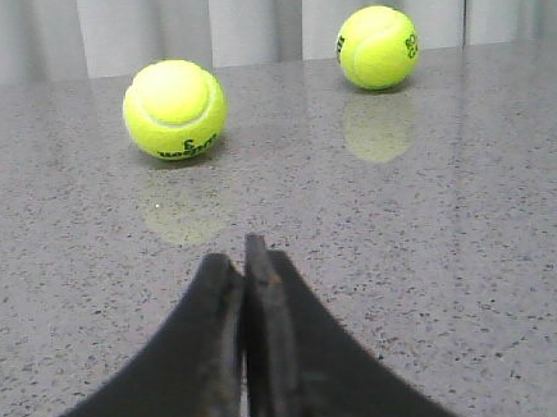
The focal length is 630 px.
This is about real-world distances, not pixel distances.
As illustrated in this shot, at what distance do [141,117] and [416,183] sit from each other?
17.7cm

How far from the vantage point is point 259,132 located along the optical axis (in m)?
0.469

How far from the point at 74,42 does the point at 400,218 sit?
0.461m

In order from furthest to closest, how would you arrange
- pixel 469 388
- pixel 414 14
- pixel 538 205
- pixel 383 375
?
pixel 414 14, pixel 538 205, pixel 469 388, pixel 383 375

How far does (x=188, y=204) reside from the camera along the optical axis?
37.1 cm

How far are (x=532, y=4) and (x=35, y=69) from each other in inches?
21.01

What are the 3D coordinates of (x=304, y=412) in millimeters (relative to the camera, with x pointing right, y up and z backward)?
(3, -22, -70)

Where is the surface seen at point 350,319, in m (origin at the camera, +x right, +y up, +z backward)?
(0.029, -0.044, -0.262)

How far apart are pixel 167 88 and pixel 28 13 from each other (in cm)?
34.2

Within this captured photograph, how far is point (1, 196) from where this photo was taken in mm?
406

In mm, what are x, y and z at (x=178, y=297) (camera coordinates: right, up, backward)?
(-45, -40, -283)

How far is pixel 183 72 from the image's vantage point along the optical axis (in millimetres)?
402

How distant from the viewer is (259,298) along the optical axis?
4.10 inches

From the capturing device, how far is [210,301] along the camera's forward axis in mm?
100

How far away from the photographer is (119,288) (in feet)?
0.972

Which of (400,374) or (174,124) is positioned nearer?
(400,374)

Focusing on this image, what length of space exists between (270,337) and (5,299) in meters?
0.243

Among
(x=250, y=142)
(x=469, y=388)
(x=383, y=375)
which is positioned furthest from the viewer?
(x=250, y=142)

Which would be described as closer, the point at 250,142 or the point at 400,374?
the point at 400,374

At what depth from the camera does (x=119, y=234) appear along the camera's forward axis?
344mm

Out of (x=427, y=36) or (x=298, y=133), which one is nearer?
(x=298, y=133)

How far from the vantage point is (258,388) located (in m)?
0.103

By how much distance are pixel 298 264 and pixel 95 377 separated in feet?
0.344
